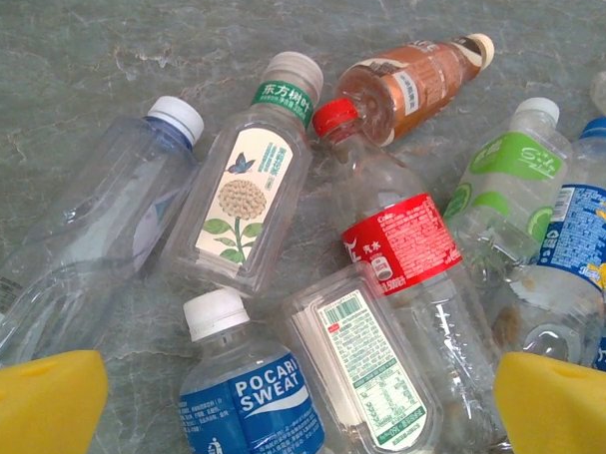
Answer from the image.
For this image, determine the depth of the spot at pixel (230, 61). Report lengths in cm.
approximately 29.3cm
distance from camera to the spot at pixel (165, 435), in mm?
approximately 212mm
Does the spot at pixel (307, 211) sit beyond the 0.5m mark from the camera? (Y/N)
N
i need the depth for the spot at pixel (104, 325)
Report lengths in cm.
approximately 21.5cm
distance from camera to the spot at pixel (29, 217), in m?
approximately 0.224m
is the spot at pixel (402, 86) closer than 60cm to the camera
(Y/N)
Y
